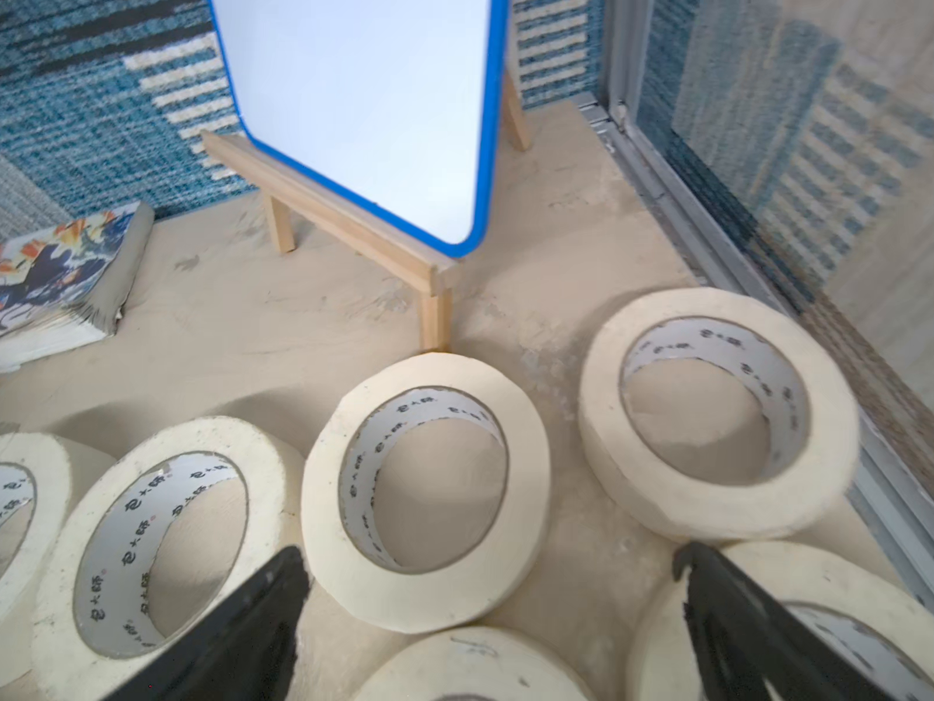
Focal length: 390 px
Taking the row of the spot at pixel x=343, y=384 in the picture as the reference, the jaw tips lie below it.
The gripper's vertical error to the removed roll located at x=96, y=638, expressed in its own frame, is 9.2 cm down.
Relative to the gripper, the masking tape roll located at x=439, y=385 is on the left.
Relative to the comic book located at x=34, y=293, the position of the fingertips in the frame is lower.
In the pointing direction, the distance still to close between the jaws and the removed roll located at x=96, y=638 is 3.5 cm.
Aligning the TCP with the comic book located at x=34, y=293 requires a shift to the left.
